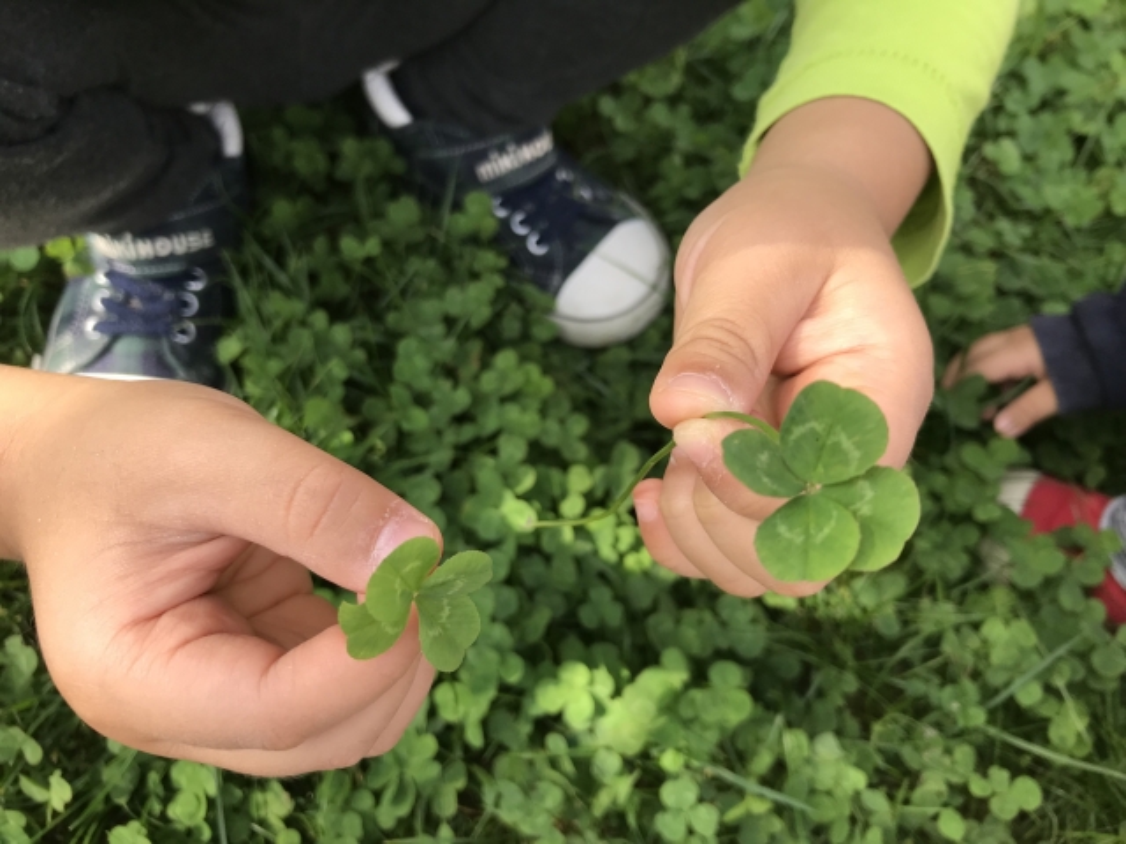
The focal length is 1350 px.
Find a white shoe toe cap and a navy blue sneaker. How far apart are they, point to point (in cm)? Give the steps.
White shoe toe cap: at (614, 287), depth ≈ 46.8 cm
Navy blue sneaker: at (544, 217), depth ≈ 48.1 cm
Gap in the image plane ≈ 3.6 cm
Depth gap = 48.1 − 46.8 = 1.3 cm
Distance = √(gap in the image plane² + depth gap²) = √(3.6² + 1.3²) = 3.8 cm
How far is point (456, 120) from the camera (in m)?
0.47
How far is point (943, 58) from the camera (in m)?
0.41
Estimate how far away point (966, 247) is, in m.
0.52
